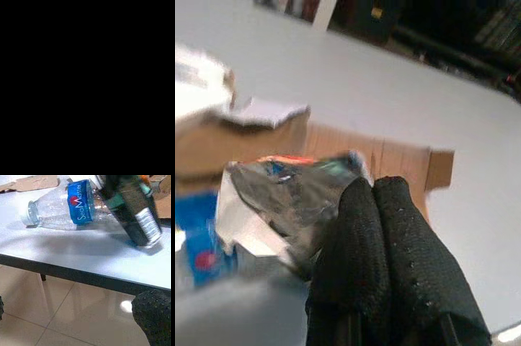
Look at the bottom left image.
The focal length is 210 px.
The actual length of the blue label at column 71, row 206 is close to 5 centimeters.
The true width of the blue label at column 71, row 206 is 3 centimeters.
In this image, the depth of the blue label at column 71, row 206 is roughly 24 centimeters.
